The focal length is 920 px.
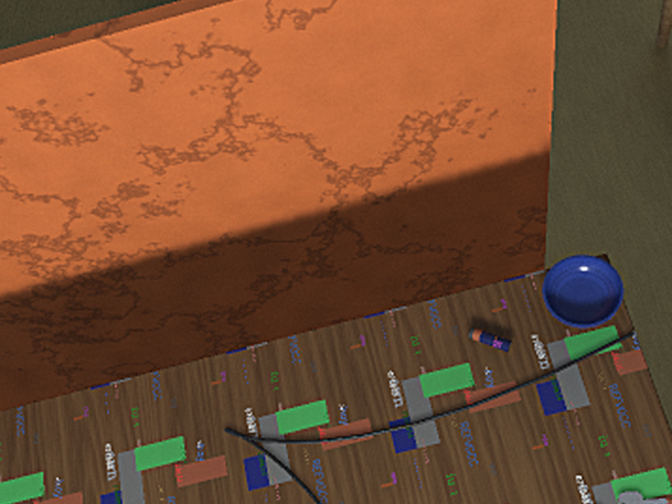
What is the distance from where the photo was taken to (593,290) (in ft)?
3.540

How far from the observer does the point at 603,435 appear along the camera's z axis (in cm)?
100.0

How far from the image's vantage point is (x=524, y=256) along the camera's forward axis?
165.2 cm

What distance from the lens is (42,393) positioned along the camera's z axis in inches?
69.25

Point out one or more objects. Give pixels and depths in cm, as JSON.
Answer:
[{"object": "bowl", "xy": [582, 290], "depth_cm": 108.2}]

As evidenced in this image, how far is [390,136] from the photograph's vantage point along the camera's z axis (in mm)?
1269

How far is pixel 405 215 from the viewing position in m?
1.452

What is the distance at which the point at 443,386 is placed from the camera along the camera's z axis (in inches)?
41.84
